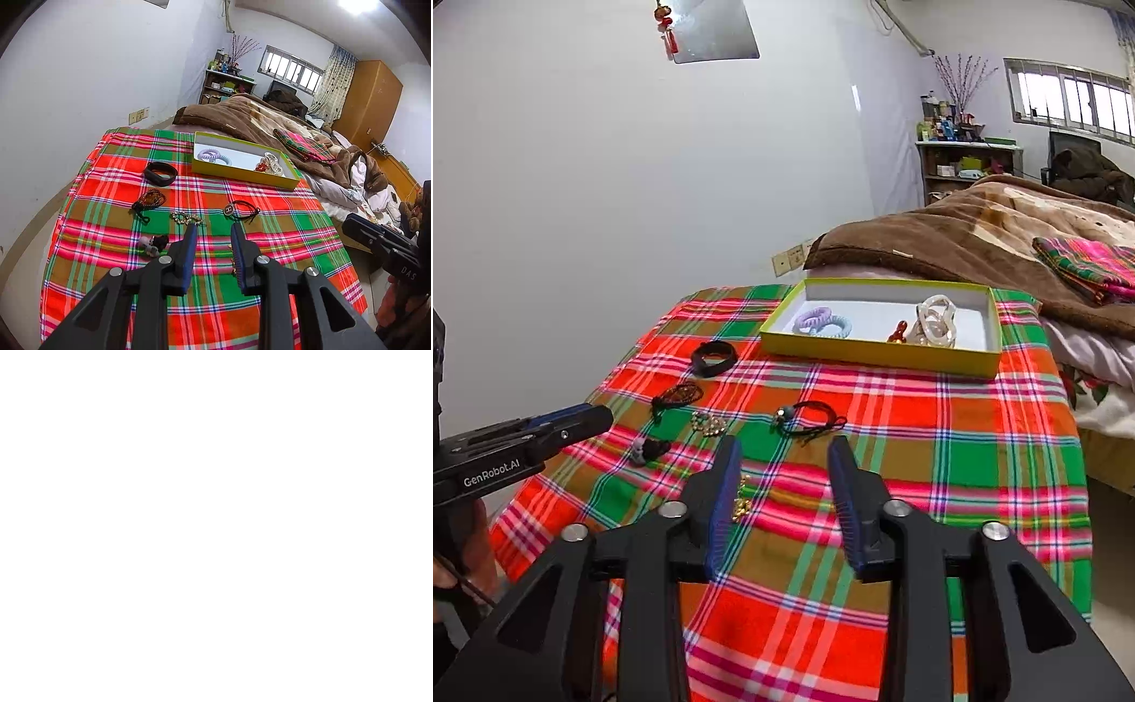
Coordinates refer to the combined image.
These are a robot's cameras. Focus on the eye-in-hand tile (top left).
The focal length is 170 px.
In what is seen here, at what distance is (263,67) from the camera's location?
209.9 cm

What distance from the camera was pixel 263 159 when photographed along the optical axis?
41.9 centimetres

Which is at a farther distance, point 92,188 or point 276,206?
point 276,206

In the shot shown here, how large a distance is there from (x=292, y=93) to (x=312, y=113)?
1.560 ft

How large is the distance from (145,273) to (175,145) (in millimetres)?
390

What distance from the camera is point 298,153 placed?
73.3 centimetres

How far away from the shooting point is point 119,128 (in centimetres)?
41.7

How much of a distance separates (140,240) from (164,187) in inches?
4.77

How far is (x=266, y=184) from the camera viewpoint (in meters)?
0.39

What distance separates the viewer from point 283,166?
468 millimetres

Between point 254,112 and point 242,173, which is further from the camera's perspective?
point 254,112

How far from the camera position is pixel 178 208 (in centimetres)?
27.3

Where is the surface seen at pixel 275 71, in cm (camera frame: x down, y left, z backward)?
(-186.1, -102.1, -208.5)

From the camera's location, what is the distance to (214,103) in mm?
2251

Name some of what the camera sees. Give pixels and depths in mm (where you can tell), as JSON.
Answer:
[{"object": "round charm", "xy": [229, 209], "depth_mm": 286}, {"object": "pale clip", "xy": [273, 164], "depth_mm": 401}, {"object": "yellow-green box", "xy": [269, 183], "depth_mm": 385}, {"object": "black band", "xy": [161, 173]}, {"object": "dark bead bracelet", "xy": [149, 200]}, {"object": "gold chain", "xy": [186, 217]}]

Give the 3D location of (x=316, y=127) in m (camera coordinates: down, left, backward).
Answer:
(-0.890, -1.585, -2.070)

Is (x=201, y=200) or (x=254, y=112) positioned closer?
(x=201, y=200)

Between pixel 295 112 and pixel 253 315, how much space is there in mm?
2548
